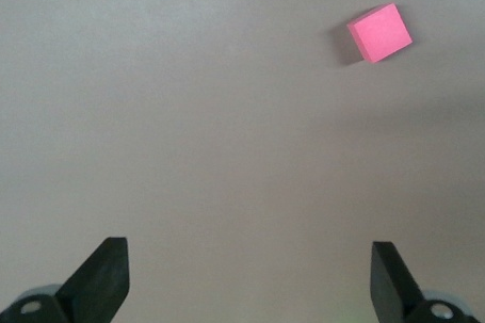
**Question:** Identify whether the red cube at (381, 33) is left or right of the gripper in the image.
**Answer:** Looks like right.

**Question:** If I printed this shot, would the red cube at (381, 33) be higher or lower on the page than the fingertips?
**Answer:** The red cube at (381, 33) is higher in the shot.

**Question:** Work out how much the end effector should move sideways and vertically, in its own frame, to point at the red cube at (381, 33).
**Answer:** It's 14.9 centimeters right and 12.7 centimeters up in the gripper's frame.

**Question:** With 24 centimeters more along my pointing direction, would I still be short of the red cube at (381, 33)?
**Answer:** Yes

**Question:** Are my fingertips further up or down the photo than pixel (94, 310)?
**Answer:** In the photo, the fingertips appear further up.

